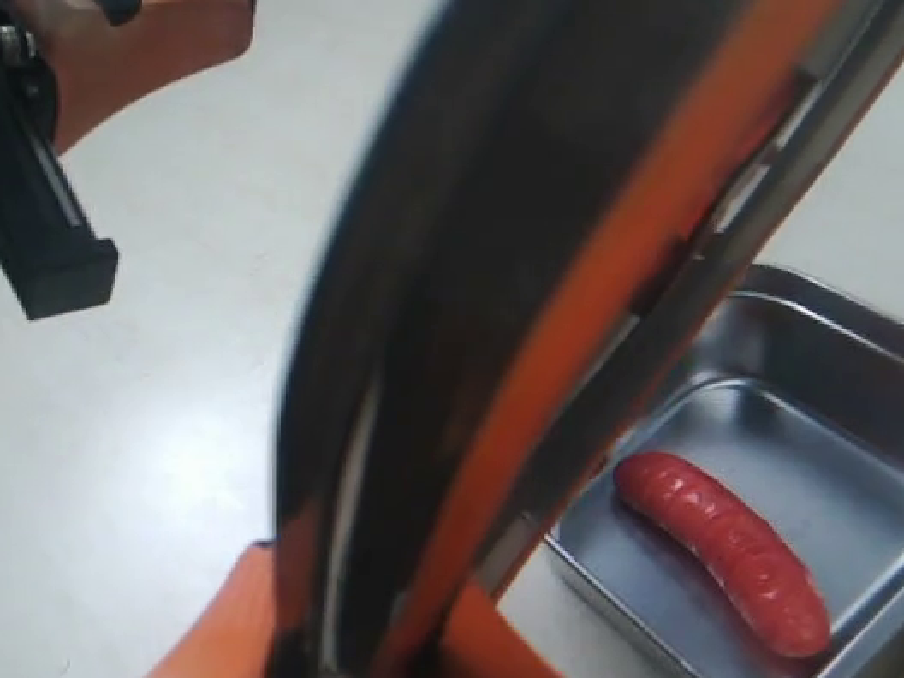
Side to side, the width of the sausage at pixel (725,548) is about 3 centimeters.
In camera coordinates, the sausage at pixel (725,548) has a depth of 31 centimeters.
